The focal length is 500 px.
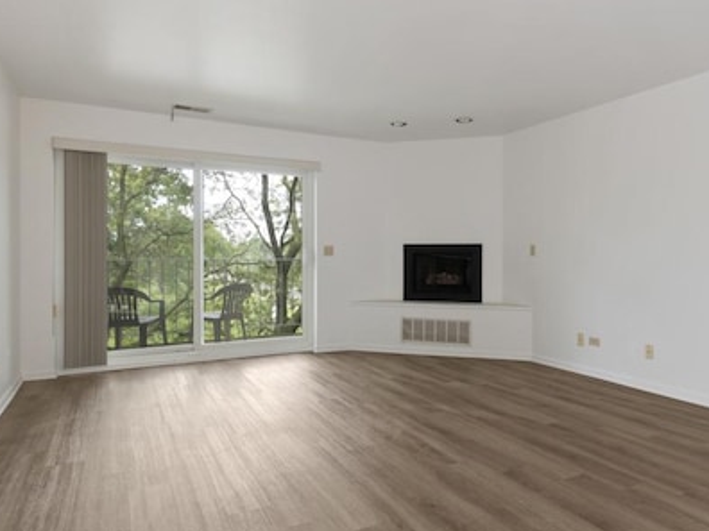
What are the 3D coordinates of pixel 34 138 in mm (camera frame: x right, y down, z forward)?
(-2917, -1178, 4962)

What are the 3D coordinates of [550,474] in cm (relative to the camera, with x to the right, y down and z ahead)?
(105, 111, 257)

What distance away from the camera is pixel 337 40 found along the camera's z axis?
3361mm

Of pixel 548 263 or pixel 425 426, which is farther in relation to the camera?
pixel 548 263

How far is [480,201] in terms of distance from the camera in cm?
602

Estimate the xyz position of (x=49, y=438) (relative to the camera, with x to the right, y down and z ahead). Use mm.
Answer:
(-1906, 1099, 3387)

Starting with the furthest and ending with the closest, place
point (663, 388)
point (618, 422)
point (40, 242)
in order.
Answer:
point (40, 242), point (663, 388), point (618, 422)

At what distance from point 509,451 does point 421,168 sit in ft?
13.4

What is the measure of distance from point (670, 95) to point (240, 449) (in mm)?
4275

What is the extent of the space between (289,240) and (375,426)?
319cm

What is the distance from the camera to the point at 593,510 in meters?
2.19

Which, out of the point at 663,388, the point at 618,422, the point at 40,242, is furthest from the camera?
the point at 40,242

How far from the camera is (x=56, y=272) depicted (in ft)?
16.6

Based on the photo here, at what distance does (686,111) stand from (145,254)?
5.23m

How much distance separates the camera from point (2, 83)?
409cm

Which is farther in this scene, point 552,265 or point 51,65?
point 552,265

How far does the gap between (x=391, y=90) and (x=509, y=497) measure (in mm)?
3344

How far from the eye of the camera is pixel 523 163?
18.4ft

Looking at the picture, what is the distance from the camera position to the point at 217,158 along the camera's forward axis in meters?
5.57

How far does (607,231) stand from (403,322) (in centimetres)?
256

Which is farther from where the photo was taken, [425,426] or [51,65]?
[51,65]

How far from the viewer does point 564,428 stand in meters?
3.28

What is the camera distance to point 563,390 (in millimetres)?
4215
